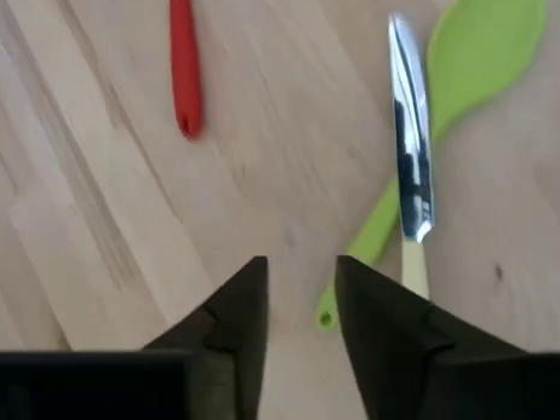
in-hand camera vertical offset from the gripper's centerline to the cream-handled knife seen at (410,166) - up by 0.007 m
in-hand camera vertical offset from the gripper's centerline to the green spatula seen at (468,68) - up by 0.052 m
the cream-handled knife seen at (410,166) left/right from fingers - right by 0.061 m
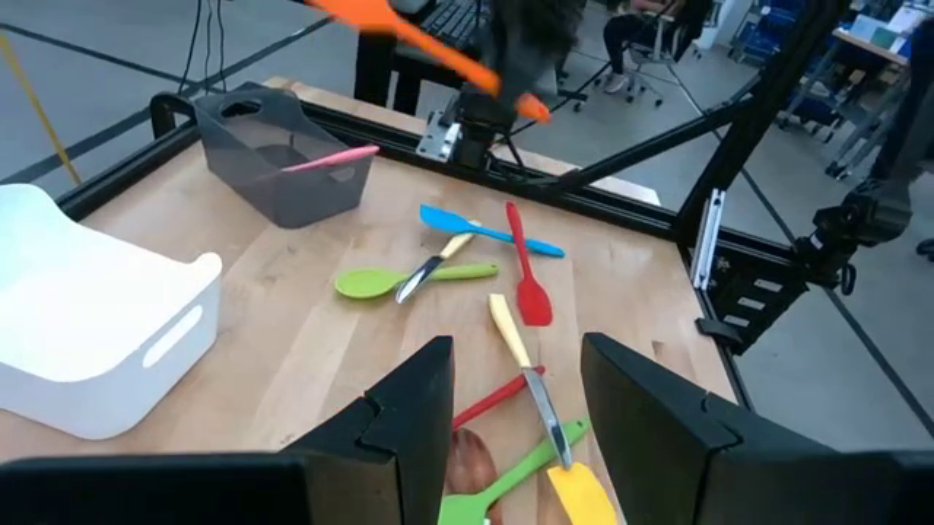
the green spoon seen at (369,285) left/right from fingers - left by 0.117 m
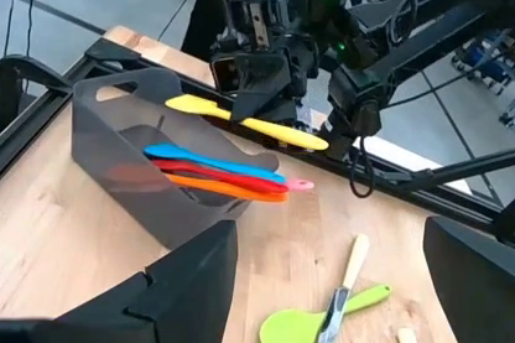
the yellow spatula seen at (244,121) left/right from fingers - left by 0.054 m
